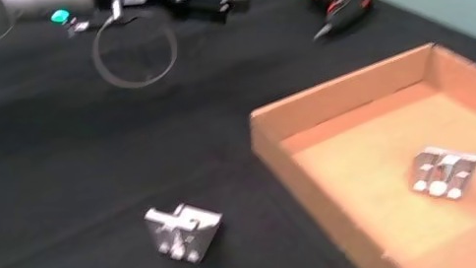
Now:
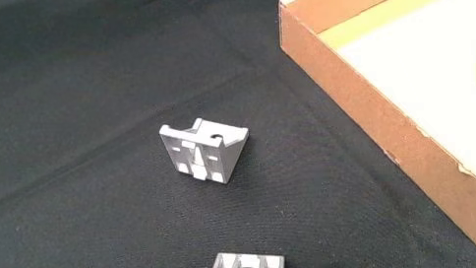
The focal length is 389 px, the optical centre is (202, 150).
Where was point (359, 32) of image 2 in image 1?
[316, 139]
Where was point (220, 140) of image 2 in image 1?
[196, 224]
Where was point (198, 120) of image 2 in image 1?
[180, 205]
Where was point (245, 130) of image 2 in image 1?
[218, 217]
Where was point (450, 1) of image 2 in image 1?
[389, 118]
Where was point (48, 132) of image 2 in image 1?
[49, 210]
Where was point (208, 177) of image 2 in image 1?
[184, 258]
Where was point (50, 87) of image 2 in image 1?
[54, 171]
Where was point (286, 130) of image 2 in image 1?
[253, 218]
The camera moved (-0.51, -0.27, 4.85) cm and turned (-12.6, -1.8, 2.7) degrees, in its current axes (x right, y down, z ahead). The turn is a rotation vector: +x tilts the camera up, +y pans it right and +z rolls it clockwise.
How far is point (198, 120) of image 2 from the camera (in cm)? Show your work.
Same point in image 1: (180, 205)
Lens distortion: small
Corrected for the turn = (180, 205) rotated by (12.6, 1.8, -2.7) degrees = (193, 120)
Shift in x = 193 - 198 = -5 px, too small to triangulate
Estimated depth ≈ 25.3 cm
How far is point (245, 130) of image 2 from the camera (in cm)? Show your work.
Same point in image 1: (218, 217)
Lens distortion: small
Corrected for the turn = (218, 217) rotated by (12.6, 1.8, -2.7) degrees = (231, 130)
Shift in x = 231 - 245 = -14 px
Pixels from centre = 231 - 202 = 29 px
Depth = (focal length * move right - pixels from centre * move ahead) / shift = (389 * (-0.51) - 29 * 4.85) / (-14) = (-198.39 - 140.65) / (-14) = -339.04 / (-14) = 24.2 cm
